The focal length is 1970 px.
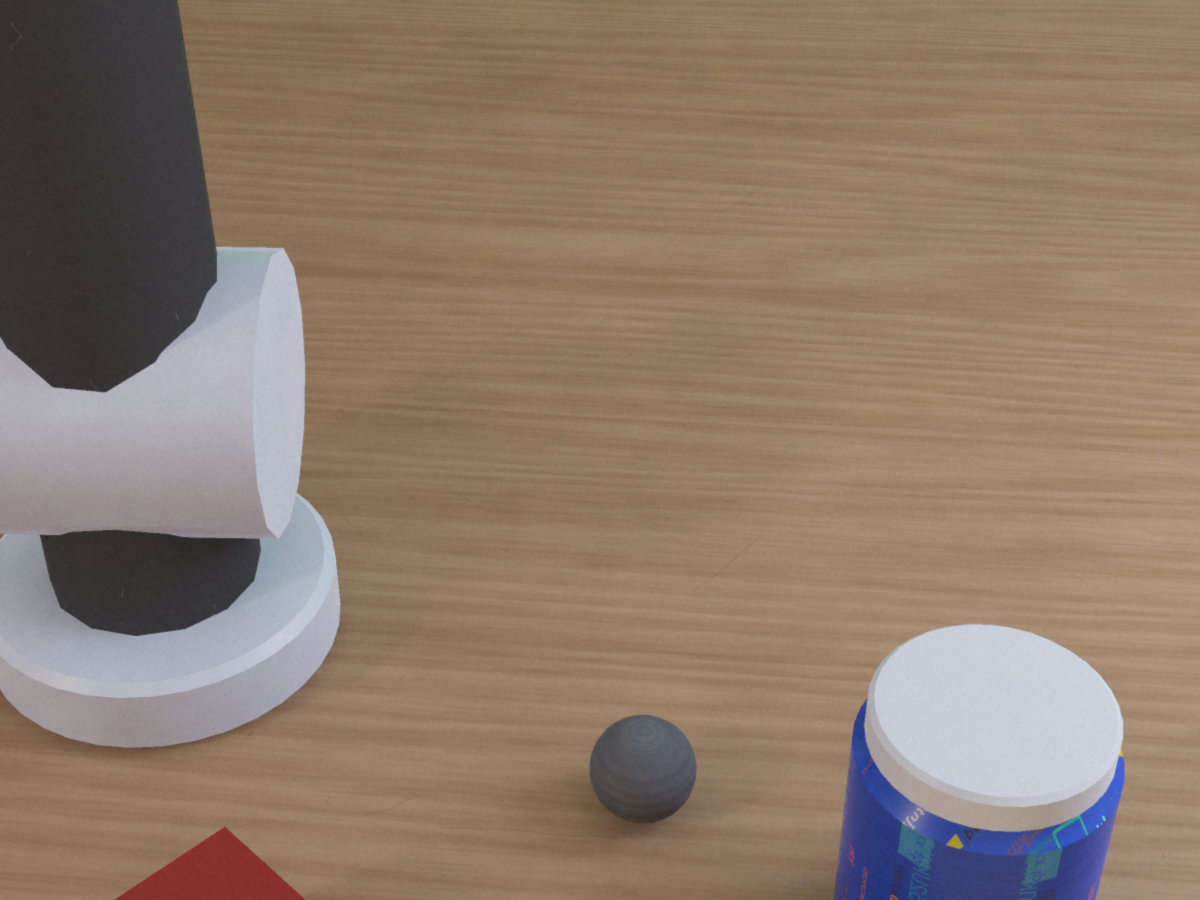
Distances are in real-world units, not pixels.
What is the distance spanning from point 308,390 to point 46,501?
0.25m

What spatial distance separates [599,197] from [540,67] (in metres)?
0.16

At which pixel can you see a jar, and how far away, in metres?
[981, 772], 0.598 metres

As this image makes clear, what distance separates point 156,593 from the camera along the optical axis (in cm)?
75.5

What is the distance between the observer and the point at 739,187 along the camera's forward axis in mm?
1103

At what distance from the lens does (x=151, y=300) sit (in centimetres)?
67.6

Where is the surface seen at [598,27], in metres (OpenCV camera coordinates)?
(-0.001, -0.270, 1.261)

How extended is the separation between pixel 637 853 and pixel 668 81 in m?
0.61

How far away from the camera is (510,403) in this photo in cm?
94.4

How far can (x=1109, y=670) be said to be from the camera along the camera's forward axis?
80.2cm

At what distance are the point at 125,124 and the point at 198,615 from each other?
21.8 centimetres

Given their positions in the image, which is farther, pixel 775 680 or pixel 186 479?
pixel 775 680

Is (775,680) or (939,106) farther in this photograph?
(939,106)

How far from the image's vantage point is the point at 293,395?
0.77 meters

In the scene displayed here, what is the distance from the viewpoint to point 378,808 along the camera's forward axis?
74.3 centimetres

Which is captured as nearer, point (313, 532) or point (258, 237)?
point (313, 532)

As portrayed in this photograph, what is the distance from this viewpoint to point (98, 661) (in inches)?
29.71

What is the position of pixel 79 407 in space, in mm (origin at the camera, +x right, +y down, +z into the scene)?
(-182, -15, 692)
